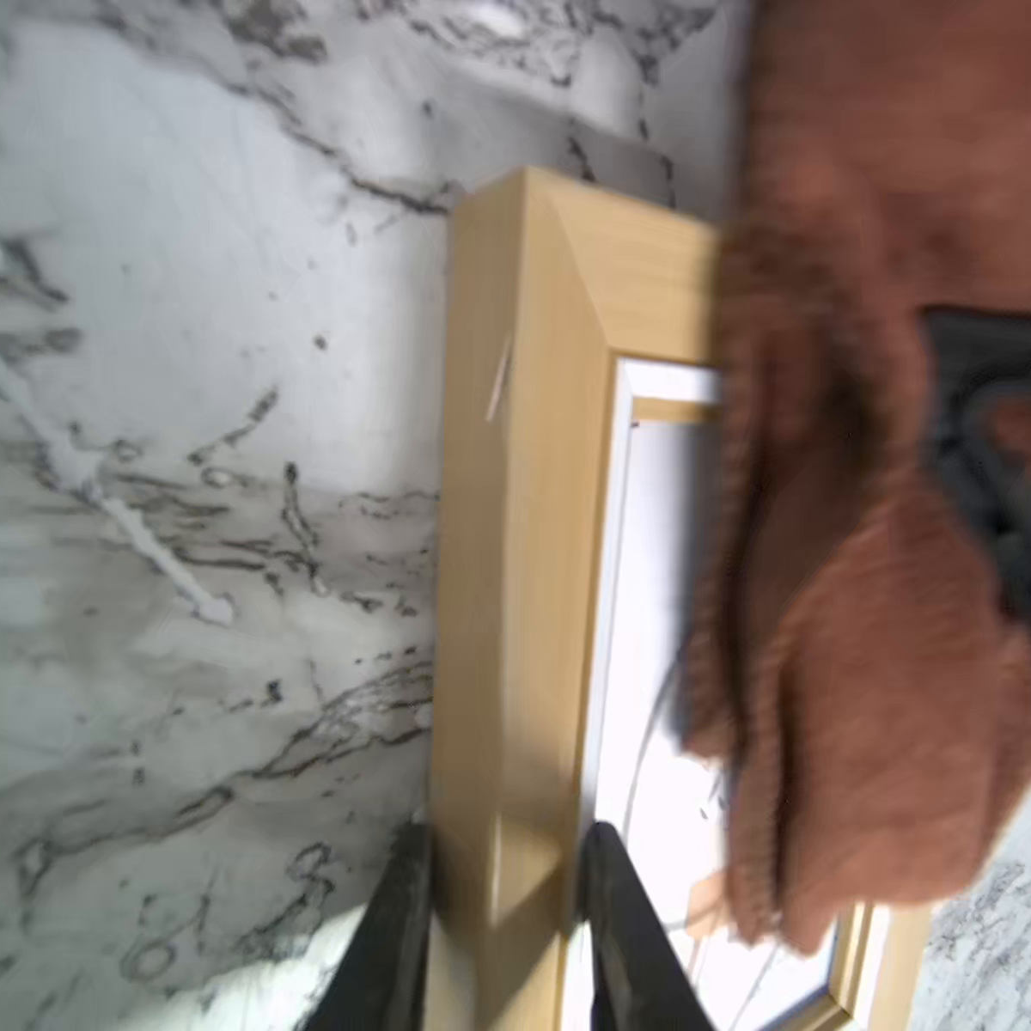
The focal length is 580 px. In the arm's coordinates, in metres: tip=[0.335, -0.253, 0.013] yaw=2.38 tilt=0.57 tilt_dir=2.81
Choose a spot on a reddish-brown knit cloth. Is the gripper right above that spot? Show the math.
Reddish-brown knit cloth: pixel (1010, 155)
Spot straight below the gripper: (473, 826)
Gap right in the image ~ 0.067 m
Gap up in the image ~ 0.098 m
Image right, in the arm's axes = (cos(yaw), sin(yaw)) = (cos(2.38), sin(2.38)) = (-0.724, 0.690)
Image up, in the arm's axes = (-sin(yaw), cos(yaw)) = (-0.690, -0.724)
Move = gap right * image right + gap up * image up = 0.067 * (-0.724, 0.690) + 0.098 * (-0.690, -0.724) = (-0.116, -0.025) m
Target = tip + move = (0.335, -0.253) + (-0.116, -0.025) = (0.219, -0.278) m
Length of the move = sqrt((-0.116)**2 + (-0.025)**2) = 0.119 m
Lined up (within 0.02 m)? 0.119 >= 0.02, so no
